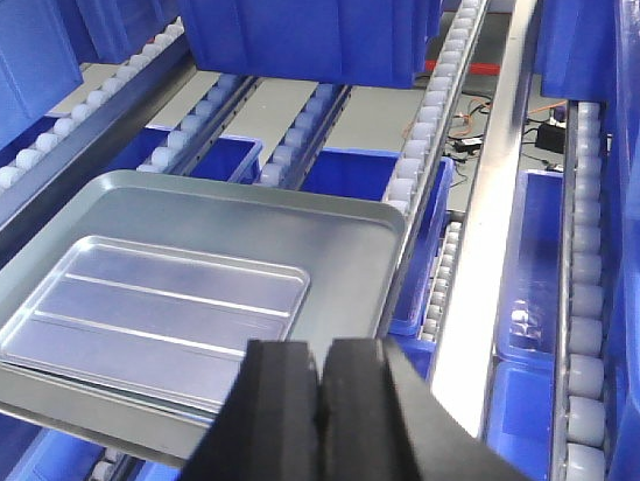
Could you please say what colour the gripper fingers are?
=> Black
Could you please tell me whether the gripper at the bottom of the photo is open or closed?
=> The gripper looks closed, with its two dark fingers together.
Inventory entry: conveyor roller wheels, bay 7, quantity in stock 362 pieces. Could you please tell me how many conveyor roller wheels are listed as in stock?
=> 362 pieces
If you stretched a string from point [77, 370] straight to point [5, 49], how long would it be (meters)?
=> 0.424
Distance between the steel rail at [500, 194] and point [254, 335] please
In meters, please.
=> 0.279
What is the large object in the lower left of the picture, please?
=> A shallow grey tray
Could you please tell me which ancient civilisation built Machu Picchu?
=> The Inca
